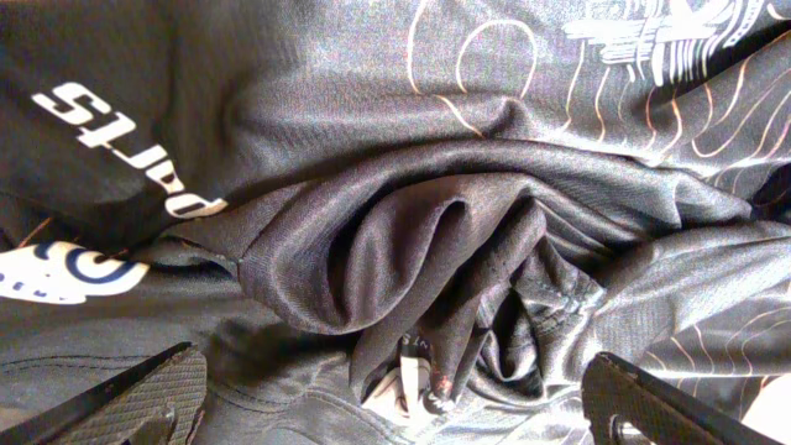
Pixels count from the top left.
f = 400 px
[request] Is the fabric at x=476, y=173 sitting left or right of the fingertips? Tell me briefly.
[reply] I'd say right.
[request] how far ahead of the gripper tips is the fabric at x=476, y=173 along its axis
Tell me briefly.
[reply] Around 0.028 m to go.
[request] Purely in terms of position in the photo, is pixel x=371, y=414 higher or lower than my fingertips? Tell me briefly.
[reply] Pixel x=371, y=414 is lower in the photo.
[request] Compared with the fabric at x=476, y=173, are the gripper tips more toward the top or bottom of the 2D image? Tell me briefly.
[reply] The gripper tips are closer to the bottom edge than the fabric at x=476, y=173.
